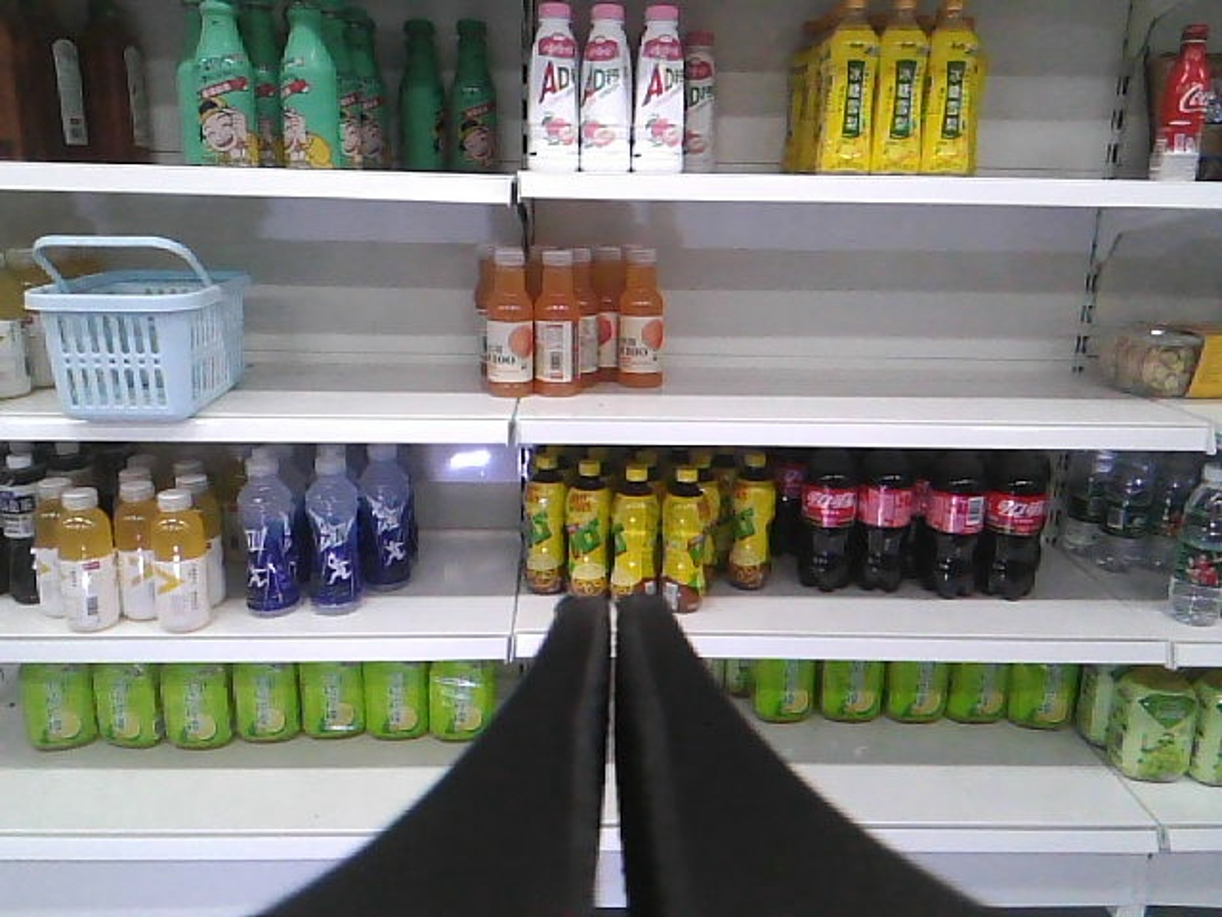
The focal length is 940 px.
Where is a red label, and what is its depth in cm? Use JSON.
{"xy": [829, 507], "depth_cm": 114.4}
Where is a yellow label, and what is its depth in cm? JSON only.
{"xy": [850, 58], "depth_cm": 101.9}
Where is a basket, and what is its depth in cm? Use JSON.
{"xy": [142, 342], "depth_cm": 94.5}
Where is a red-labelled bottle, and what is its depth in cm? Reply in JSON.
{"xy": [1007, 568], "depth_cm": 138.1}
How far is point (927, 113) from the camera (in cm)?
102.7
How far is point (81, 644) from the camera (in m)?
1.247
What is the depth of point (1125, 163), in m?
1.250
